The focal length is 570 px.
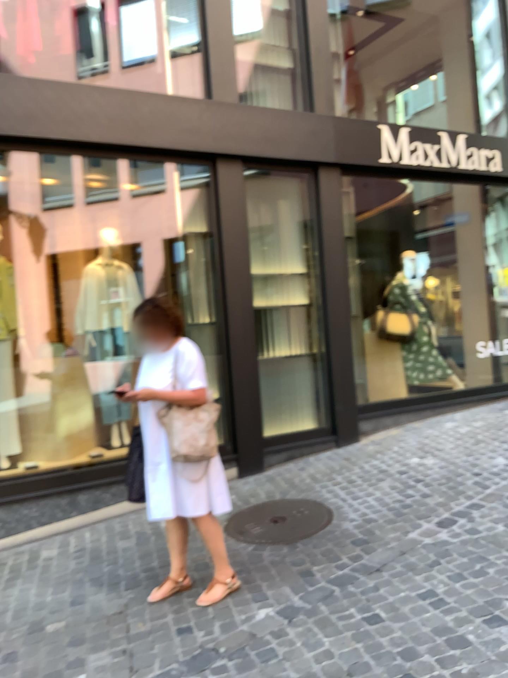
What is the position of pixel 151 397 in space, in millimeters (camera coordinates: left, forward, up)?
(533, 2932, -308)

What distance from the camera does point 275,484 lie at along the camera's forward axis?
15.1 feet

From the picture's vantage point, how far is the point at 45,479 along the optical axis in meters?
4.22

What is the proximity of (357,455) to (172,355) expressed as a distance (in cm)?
260

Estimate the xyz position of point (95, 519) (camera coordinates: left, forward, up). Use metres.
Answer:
(1.20, 4.29, -1.36)

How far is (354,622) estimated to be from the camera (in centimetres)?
256

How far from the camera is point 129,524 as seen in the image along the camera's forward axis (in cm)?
412

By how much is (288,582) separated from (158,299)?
1.66m

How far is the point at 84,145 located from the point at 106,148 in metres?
0.17

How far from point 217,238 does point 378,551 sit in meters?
2.90

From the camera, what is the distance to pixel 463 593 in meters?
2.62

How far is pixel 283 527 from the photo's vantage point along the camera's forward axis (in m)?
3.77

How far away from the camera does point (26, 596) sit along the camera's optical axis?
330 cm

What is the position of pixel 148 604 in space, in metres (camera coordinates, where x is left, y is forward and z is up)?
(0.56, 2.99, -1.39)

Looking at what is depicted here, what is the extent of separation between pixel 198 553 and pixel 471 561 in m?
1.54

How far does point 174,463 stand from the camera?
9.50ft

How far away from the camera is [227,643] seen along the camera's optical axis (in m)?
2.58
